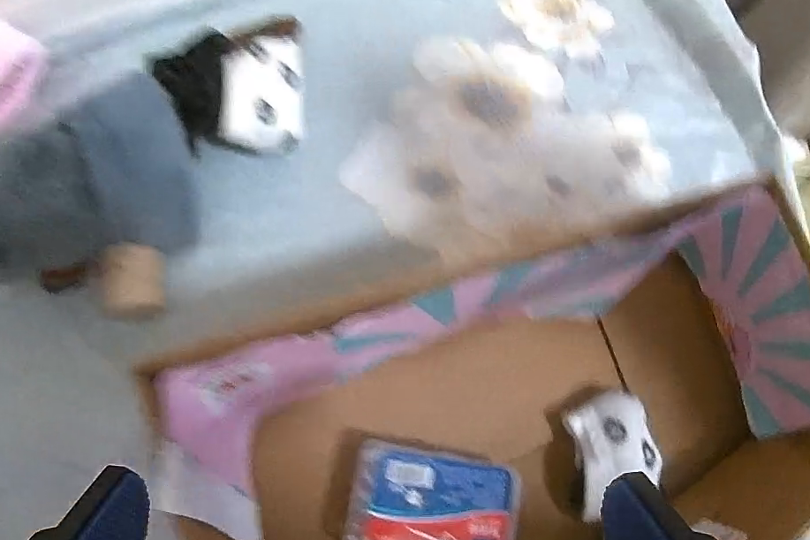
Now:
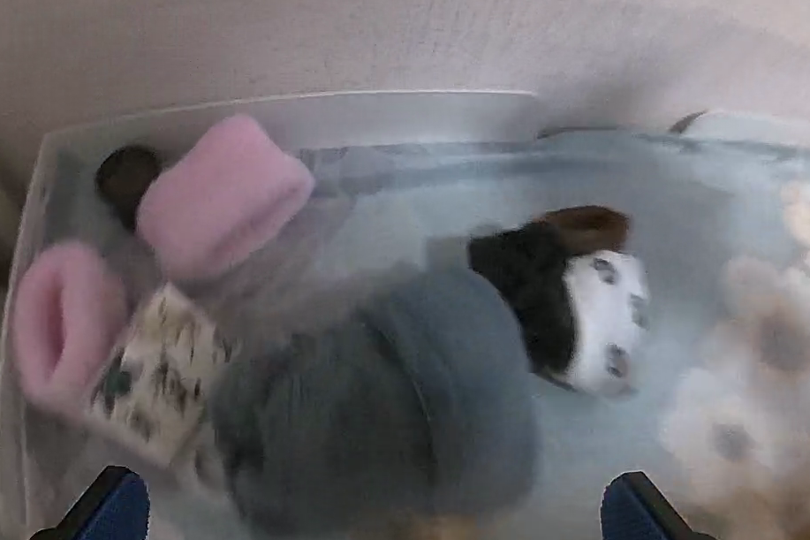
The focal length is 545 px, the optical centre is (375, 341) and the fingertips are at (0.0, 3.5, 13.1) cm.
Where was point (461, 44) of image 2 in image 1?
out of view
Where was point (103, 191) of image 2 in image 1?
out of view
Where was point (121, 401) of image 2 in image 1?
out of view
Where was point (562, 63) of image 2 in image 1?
out of view
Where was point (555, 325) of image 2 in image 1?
[207, 94]
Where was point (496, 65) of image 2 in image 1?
out of view
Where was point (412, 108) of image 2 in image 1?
out of view
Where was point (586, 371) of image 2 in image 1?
[235, 123]
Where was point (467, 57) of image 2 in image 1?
out of view
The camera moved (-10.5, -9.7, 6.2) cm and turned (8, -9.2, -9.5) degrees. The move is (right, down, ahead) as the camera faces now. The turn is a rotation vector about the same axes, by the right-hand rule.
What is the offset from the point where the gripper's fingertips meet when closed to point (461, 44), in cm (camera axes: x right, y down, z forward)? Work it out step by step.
In image 1: out of view, so can't triangulate
Estimated depth ~ 24.1 cm
Right of the camera ~ 4.3 cm
Down from the camera ~ -14.8 cm
Offset = (right, down, depth) - fingertips = (4.3, -14.8, 24.1) - (0.0, 3.5, 13.1) = (4.3, -18.3, 11.0) cm
Between the fingers? no
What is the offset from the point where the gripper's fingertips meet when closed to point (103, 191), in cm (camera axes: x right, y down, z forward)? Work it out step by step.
In image 1: out of view, so can't triangulate
Estimated depth ~ 25.6 cm
Right of the camera ~ -14.4 cm
Down from the camera ~ -7.9 cm
Offset = (right, down, depth) - fingertips = (-14.4, -7.9, 25.6) - (0.0, 3.5, 13.1) = (-14.4, -11.4, 12.5) cm
Between the fingers? no
